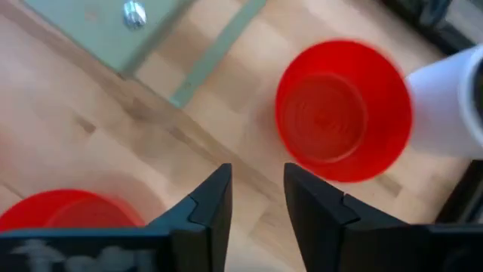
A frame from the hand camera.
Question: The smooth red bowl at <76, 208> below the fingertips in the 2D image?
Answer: Yes.

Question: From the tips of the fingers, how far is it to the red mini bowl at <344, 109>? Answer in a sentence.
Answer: The red mini bowl at <344, 109> is 0.176m away.

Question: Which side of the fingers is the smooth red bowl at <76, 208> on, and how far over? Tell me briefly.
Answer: Looks like 0.156m to the left.

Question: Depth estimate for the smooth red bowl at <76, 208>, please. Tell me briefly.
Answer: 0.216m from the camera.

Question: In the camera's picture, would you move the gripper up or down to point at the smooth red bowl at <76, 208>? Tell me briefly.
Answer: In the picture, down.

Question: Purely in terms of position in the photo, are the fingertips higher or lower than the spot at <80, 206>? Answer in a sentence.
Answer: In the photo, the fingertips appear higher than the spot at <80, 206>.

